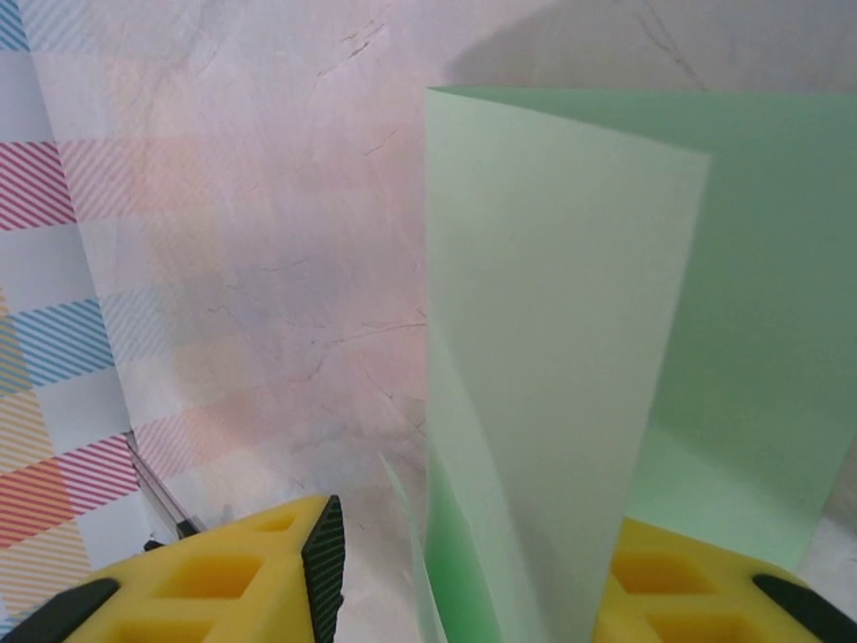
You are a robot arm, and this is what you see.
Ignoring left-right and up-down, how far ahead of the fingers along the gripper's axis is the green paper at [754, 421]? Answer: Something like 0.8 centimeters.
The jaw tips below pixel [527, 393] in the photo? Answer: Yes.
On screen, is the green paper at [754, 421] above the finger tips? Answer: Yes.
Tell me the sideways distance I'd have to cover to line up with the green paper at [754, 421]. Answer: For the green paper at [754, 421]: 5.8 centimeters right.
